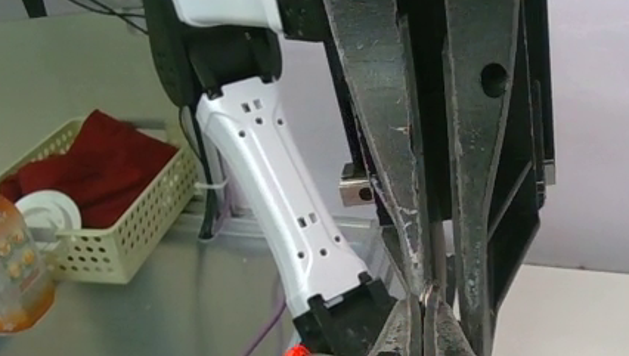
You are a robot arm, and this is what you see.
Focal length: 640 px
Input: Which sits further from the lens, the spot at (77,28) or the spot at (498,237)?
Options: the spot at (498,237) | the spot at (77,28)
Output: the spot at (77,28)
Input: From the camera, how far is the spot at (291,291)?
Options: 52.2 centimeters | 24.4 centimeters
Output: 52.2 centimeters
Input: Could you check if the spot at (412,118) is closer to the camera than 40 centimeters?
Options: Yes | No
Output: Yes
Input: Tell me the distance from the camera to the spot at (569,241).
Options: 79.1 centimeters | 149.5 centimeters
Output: 79.1 centimeters
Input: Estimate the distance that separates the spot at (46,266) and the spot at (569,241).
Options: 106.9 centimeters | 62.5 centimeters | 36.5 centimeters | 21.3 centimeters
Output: 62.5 centimeters
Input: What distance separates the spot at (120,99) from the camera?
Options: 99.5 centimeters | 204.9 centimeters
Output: 99.5 centimeters
